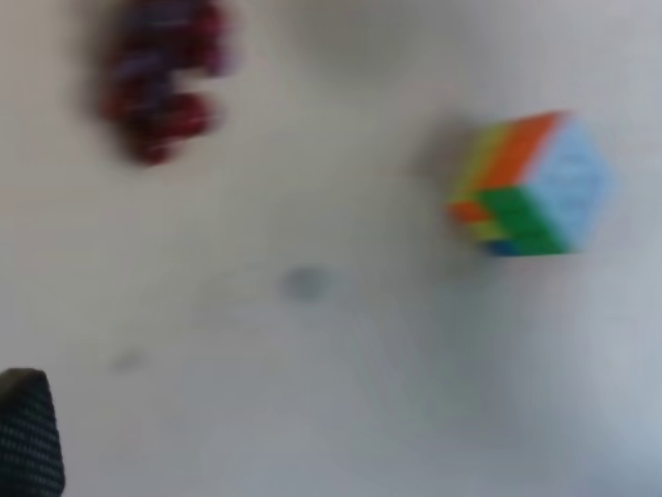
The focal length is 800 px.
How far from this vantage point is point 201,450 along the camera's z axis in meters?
0.353

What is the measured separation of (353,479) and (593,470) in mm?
209

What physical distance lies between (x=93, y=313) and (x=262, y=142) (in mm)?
115

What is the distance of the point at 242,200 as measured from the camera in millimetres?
376

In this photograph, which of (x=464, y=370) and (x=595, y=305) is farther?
(x=595, y=305)

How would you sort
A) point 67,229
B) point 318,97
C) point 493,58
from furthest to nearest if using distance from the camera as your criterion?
point 493,58 > point 318,97 > point 67,229

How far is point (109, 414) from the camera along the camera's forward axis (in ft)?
1.080

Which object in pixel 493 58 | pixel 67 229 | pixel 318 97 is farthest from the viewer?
pixel 493 58

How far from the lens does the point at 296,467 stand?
15.10 inches

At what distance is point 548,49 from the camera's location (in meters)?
0.537

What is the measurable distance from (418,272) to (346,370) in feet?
0.242

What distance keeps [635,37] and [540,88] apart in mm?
135

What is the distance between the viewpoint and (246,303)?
37.3 cm

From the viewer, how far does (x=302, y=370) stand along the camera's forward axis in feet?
1.280

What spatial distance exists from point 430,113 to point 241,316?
17.2cm

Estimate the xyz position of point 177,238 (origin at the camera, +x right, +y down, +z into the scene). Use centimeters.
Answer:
(-6.7, -0.4, 35.5)

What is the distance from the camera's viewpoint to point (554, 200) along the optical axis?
16.17 inches

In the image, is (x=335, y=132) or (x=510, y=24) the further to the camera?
(x=510, y=24)

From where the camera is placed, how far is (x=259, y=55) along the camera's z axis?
0.389m

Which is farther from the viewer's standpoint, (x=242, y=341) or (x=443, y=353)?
(x=443, y=353)

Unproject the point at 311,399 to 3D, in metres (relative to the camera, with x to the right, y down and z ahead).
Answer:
(-0.009, 0.073, 0.392)

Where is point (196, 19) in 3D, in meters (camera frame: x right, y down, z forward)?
(-0.056, -0.096, 0.338)

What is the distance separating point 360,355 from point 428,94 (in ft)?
0.517
